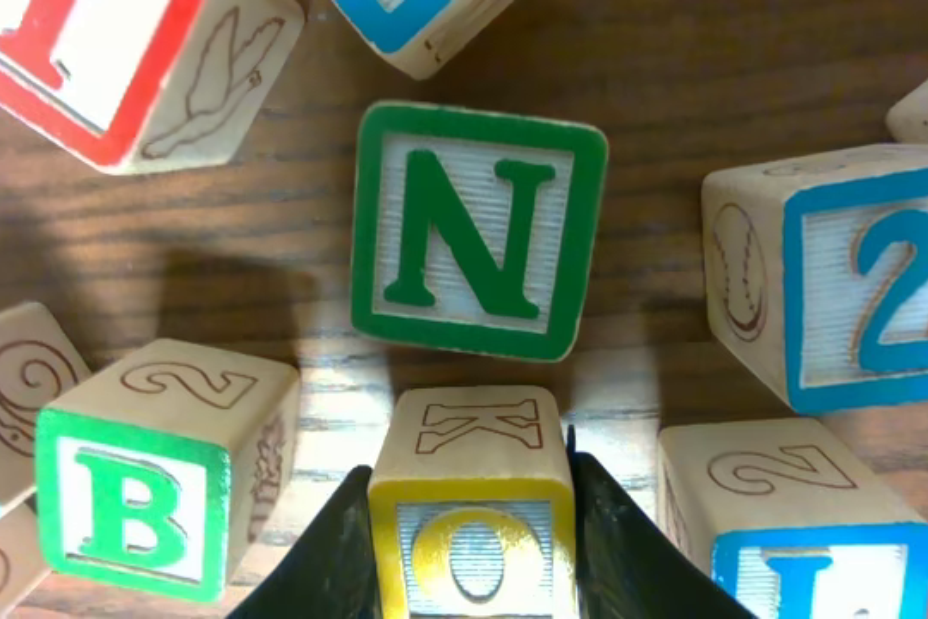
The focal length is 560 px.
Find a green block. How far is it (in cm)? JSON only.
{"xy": [131, 480], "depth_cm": 8.2}
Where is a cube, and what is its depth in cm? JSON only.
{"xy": [165, 439], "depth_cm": 8.1}
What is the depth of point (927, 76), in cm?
8.6
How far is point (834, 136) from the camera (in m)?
0.090
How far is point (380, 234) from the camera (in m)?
0.069
